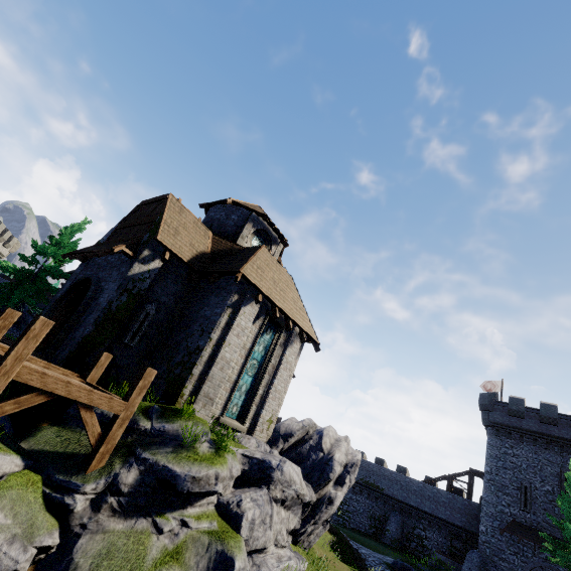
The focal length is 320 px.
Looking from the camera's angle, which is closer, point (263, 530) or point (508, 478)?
point (263, 530)

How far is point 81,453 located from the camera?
29.1 feet

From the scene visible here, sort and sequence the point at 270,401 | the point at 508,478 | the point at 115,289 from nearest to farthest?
the point at 115,289, the point at 270,401, the point at 508,478

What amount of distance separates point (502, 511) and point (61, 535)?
35.7 metres

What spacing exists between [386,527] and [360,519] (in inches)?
138

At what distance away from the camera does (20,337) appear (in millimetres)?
7422

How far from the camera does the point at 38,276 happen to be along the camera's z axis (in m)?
23.9

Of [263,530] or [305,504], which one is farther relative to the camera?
[305,504]

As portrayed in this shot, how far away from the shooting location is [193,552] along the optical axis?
8.75 meters

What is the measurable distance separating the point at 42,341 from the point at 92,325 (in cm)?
472

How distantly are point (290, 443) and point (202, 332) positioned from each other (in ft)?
24.5

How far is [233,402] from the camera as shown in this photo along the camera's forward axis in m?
14.4

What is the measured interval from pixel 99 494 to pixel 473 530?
37.8m

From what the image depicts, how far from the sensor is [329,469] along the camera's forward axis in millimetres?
15396

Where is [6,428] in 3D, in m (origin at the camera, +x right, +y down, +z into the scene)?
(-7.02, 3.60, 8.55)

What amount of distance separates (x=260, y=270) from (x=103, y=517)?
10.2 meters

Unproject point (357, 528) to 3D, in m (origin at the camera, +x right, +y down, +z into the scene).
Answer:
(8.27, 27.89, 37.54)

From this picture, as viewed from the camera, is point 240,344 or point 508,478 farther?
point 508,478

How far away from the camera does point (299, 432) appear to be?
16411 millimetres

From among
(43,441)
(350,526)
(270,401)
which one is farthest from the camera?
(350,526)

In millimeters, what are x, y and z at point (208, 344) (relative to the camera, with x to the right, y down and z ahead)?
(-3037, 2373, 13086)

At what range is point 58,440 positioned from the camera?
9037 millimetres

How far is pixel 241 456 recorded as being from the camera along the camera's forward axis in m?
12.2
